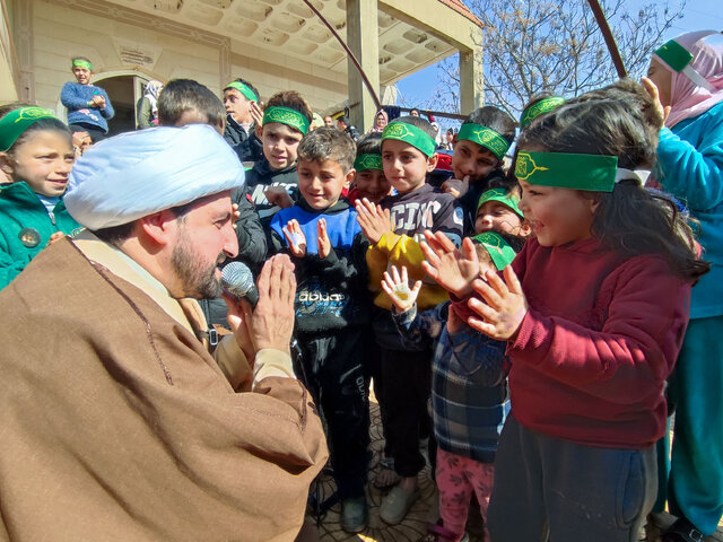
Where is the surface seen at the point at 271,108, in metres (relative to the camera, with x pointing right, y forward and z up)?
(-0.62, 3.19, 1.12)

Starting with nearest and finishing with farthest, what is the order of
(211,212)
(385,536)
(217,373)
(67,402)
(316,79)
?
(67,402)
(217,373)
(211,212)
(385,536)
(316,79)

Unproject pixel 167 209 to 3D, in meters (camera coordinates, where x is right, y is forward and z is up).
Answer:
(-0.58, 1.40, 0.19)

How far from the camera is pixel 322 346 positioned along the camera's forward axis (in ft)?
8.13

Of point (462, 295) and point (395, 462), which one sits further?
point (395, 462)

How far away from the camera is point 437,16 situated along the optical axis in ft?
33.0

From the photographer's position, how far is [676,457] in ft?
6.98

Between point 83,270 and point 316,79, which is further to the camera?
point 316,79

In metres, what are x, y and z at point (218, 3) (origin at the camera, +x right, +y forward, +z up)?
(-3.23, 10.47, 6.05)

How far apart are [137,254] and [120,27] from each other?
1136cm

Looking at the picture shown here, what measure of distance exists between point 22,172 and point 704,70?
3.48 m

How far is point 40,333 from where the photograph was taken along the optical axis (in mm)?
1048

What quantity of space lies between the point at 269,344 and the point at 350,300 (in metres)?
1.00

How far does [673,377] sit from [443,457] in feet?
3.73

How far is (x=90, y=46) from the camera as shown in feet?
32.7

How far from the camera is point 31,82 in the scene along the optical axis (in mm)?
9243

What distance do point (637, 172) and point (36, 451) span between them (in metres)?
1.74

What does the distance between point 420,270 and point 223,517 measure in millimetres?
1443

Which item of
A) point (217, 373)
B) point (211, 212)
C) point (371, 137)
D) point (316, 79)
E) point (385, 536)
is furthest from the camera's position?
point (316, 79)

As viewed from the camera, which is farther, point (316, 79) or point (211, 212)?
point (316, 79)

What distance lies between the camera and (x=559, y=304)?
4.74 feet

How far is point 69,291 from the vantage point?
111 centimetres

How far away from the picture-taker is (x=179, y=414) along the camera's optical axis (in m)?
1.04
